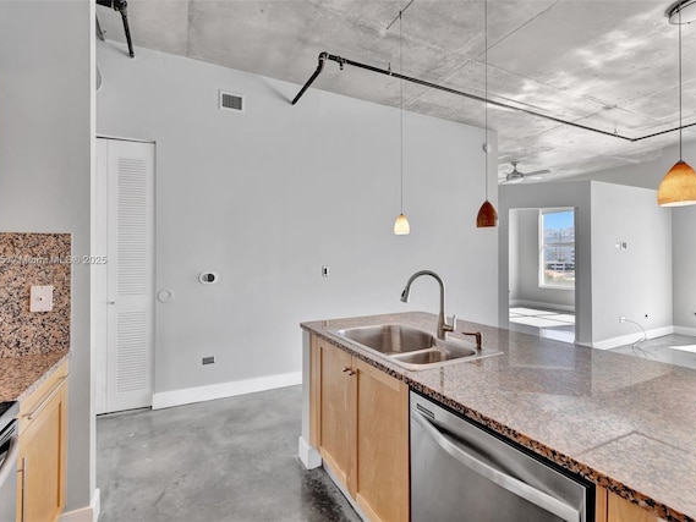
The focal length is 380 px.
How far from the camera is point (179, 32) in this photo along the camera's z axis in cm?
320

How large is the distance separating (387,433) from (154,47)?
378 cm

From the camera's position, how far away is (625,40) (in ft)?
11.2

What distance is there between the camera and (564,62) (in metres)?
3.79

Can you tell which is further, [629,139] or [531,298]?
[531,298]

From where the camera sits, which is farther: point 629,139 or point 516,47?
point 629,139

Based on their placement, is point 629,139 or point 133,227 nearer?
point 133,227

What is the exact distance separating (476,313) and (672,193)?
329cm

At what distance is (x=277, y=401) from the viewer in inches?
145

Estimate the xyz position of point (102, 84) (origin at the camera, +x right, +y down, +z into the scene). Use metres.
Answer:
(-2.18, -1.56, 3.29)

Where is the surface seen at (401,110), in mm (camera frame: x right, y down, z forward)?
(705, -1980, 4971)

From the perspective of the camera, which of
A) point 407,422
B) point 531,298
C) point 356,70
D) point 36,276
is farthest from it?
point 531,298

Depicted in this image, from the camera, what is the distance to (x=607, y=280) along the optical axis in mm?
6287

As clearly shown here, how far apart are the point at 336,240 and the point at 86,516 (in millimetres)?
3225

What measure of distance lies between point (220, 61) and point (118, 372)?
310 cm

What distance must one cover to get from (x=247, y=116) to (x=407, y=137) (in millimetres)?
2146

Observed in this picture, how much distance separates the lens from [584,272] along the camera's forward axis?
6201 millimetres

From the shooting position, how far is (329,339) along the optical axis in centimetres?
216

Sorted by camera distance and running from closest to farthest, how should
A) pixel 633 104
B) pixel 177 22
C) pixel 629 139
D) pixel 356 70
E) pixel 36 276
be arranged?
pixel 36 276 → pixel 177 22 → pixel 356 70 → pixel 633 104 → pixel 629 139

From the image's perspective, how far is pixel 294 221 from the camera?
417 centimetres

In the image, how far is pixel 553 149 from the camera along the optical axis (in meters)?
6.91

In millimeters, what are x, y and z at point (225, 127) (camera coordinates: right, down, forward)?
(-1246, -1355, 3806)

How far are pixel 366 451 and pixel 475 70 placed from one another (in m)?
3.81
